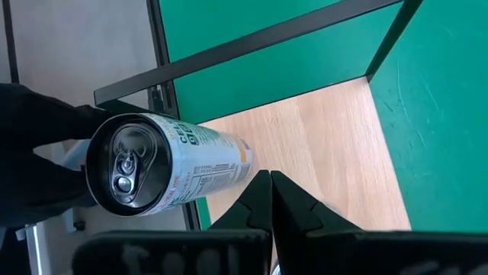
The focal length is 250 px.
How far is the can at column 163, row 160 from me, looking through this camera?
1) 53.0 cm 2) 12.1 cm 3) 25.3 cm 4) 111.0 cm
2
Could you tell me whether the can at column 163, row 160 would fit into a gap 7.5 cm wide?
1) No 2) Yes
2
